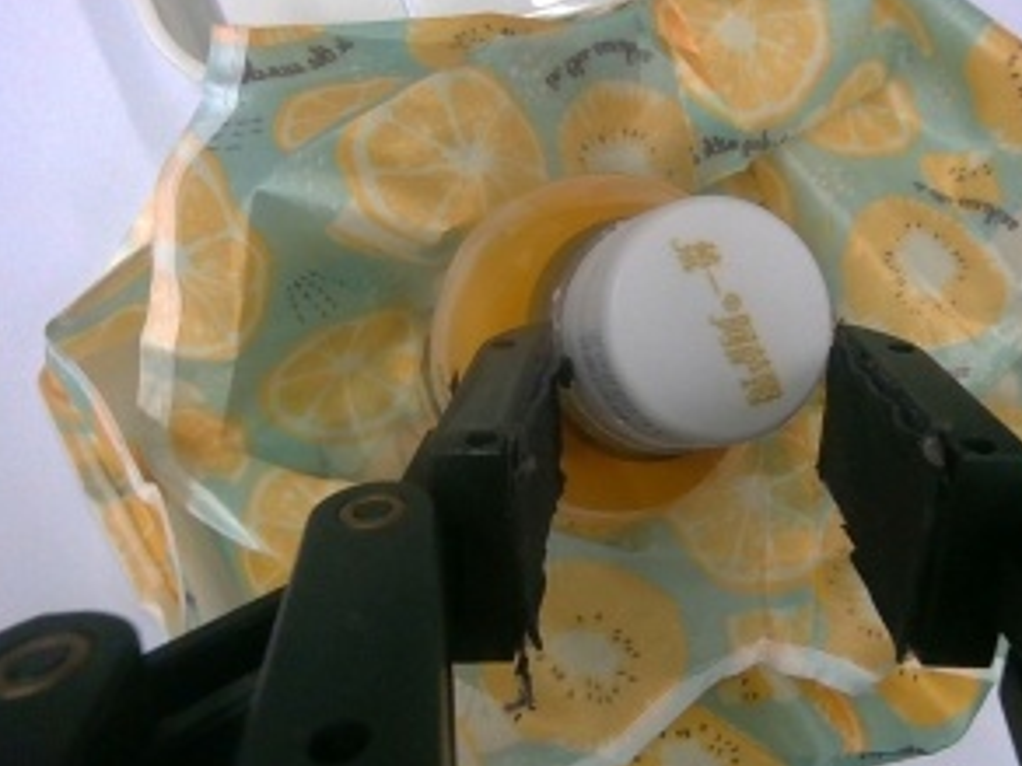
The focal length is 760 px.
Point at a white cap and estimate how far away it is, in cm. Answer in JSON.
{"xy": [694, 302], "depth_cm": 9.4}
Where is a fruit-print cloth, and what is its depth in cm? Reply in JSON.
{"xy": [803, 82], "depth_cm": 21.0}
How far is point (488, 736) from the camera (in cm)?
16.8
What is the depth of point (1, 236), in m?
0.209
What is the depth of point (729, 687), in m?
0.197
